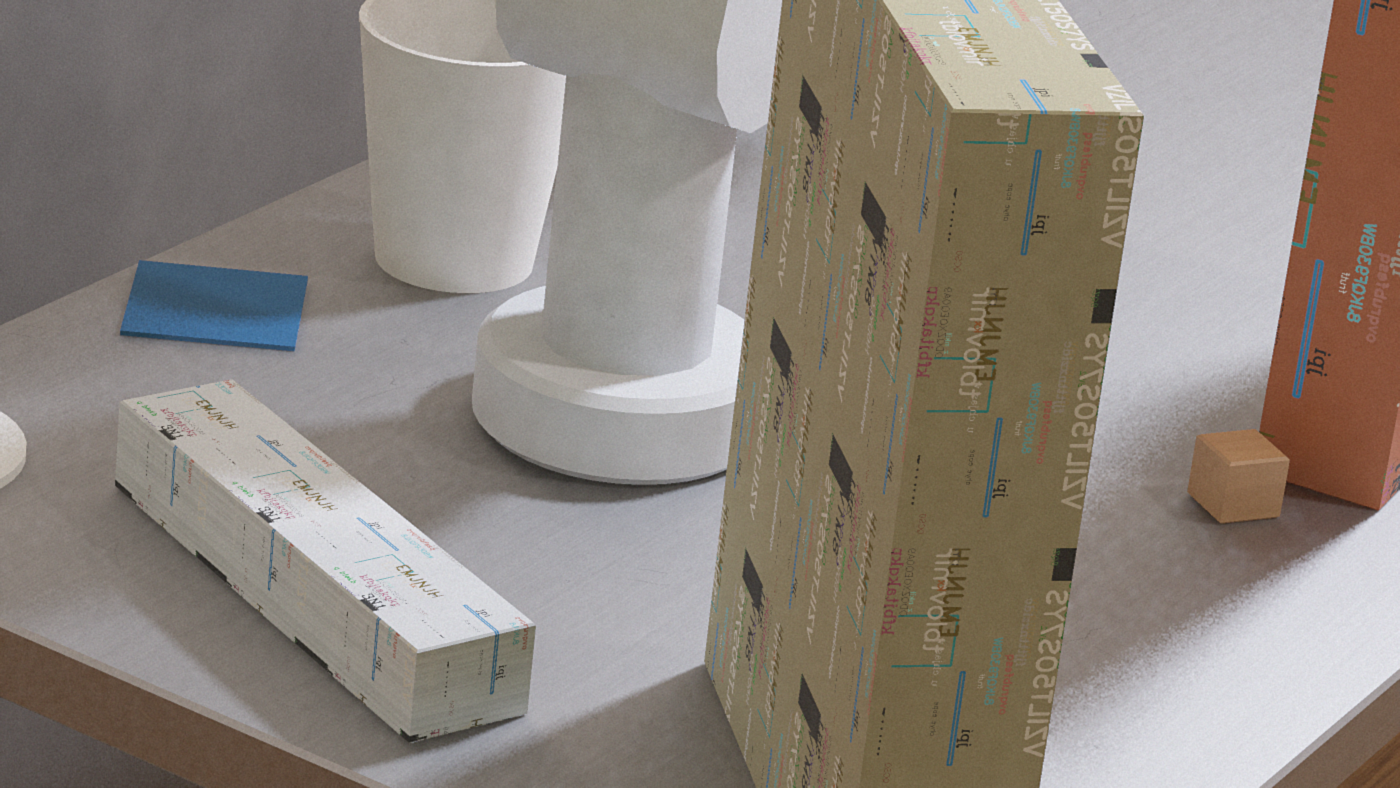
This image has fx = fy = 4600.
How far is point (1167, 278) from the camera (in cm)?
190.7
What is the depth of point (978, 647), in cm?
135.4
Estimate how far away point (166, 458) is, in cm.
160.2
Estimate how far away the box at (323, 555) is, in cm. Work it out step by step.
Real size ≈ 5.7 cm
Edge pixels: (270, 621), (374, 494)
Size in pixels = √((374 - 270)² + (621 - 494)²) = 164 px
Depth = focal length · real size / size in pixels = 4600 · 5.7 / 164 = 159.9 cm
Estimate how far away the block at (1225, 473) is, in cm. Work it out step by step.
Real size ≈ 3.5 cm
Edge pixels: (1191, 468), (1284, 484)
Size in pixels = √((1284 - 1191)² + (484 - 468)²) = 94 px
Depth = focal length · real size / size in pixels = 4600 · 3.5 / 94 = 171.3 cm
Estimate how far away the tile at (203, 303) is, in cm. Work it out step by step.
Real size ≈ 6.7 cm
Edge pixels: (129, 297), (301, 313)
Size in pixels = √((301 - 129)² + (313 - 297)²) = 173 px
Depth = focal length · real size / size in pixels = 4600 · 6.7 / 173 = 178.2 cm
